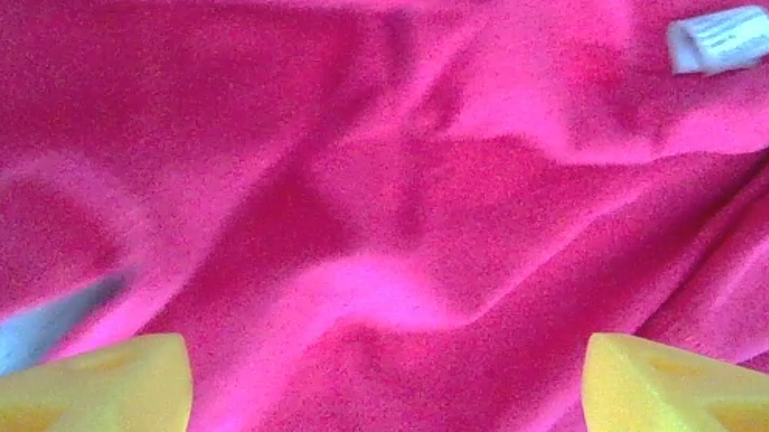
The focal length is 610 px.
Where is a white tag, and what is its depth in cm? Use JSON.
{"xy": [723, 41], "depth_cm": 17.8}
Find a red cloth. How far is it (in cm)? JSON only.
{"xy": [389, 177], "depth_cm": 16.0}
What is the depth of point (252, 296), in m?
0.147
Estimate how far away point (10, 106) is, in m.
0.125
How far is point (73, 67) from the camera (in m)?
0.128
